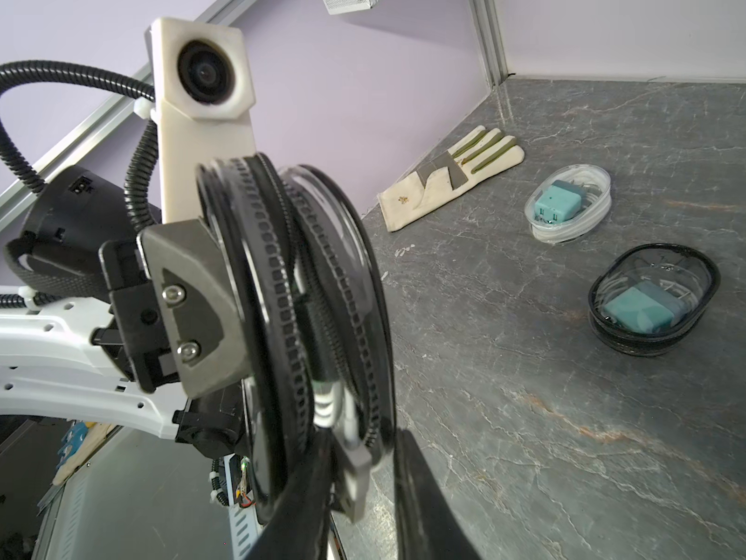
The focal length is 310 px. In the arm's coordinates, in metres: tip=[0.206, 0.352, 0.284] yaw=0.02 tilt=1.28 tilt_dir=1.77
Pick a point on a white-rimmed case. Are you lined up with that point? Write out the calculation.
White-rimmed case: pixel (567, 209)
Going straight down, the gripper lands at: (525, 545)
Offset right in the picture: about 0.153 m
Offset up in the picture: about 0.290 m
Picture right, in the arm's axes = (cos(yaw), sin(yaw)) = (cos(0.02), sin(0.02)) = (1.000, 0.020)
Picture up, in the arm's axes = (-sin(yaw), cos(yaw)) = (-0.020, 1.000)
Move = offset right * picture right + offset up * picture up = 0.153 * (1.000, 0.020) + 0.290 * (-0.020, 1.000) = (0.147, 0.293) m
New position = tip + move = (0.206, 0.352) + (0.147, 0.293) = (0.353, 0.645) m
Length of the move = sqrt(0.147^2 + 0.293^2) = 0.328 m
Lined up (within 0.02 m)? 0.328 >= 0.02, so no
